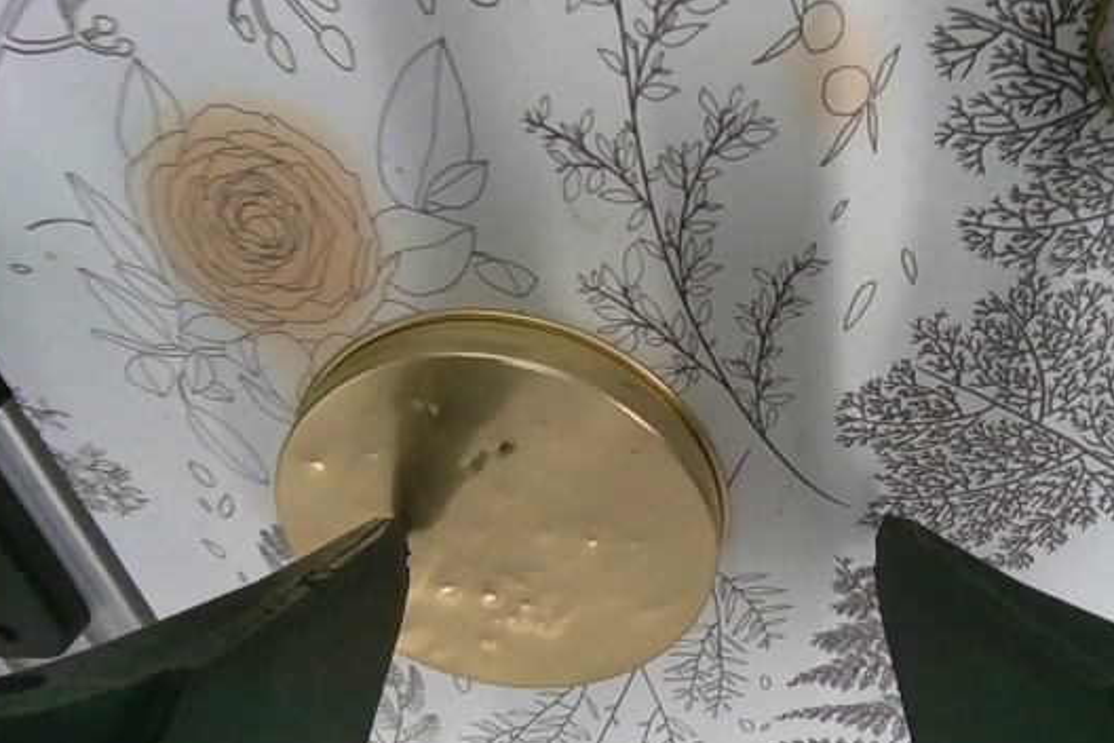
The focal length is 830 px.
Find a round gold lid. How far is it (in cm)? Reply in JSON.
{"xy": [555, 484], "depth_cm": 14.5}
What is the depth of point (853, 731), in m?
0.194
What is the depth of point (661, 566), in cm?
15.4
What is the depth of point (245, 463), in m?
0.163
